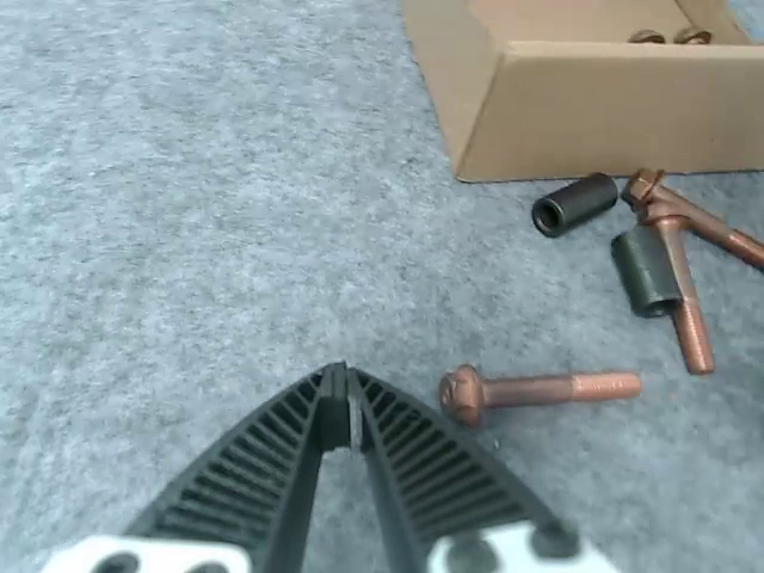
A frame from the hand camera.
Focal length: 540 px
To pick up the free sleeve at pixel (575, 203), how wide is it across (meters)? That'd be about 0.017 meters.
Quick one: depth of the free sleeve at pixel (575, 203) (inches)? It's roughly 8.8 inches from the lens.
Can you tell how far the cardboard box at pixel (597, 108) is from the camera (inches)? Maybe 8.5 inches.
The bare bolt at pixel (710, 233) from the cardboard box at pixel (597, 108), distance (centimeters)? Estimated: 8.0 centimeters.
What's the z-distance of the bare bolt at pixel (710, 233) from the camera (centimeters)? About 23.9 centimeters.
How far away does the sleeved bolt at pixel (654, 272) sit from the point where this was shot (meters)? It's about 0.212 meters away.
